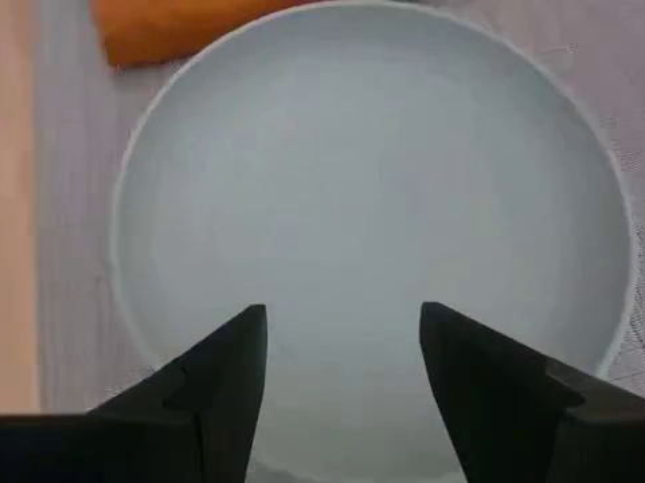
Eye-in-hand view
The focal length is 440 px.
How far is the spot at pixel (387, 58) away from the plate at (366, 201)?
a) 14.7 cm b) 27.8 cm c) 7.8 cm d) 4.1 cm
c
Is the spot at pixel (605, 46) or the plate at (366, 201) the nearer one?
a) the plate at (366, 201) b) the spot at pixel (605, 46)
a
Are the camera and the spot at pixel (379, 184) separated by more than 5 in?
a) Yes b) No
a
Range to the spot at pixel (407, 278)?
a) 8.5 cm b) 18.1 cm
b
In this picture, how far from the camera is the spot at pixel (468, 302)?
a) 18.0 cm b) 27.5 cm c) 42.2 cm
a
